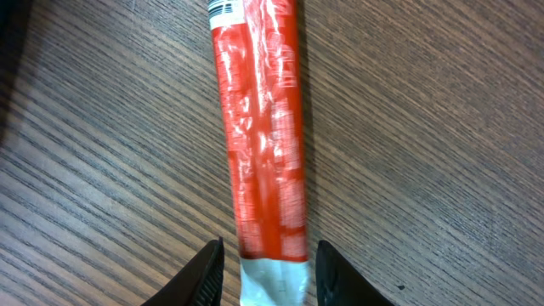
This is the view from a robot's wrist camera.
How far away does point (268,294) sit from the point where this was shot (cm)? about 10.2 centimeters
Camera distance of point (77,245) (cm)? about 12.2 centimeters
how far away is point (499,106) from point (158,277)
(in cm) about 15.2 centimeters
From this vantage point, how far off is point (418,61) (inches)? about 3.9 inches
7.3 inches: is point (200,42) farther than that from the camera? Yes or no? no
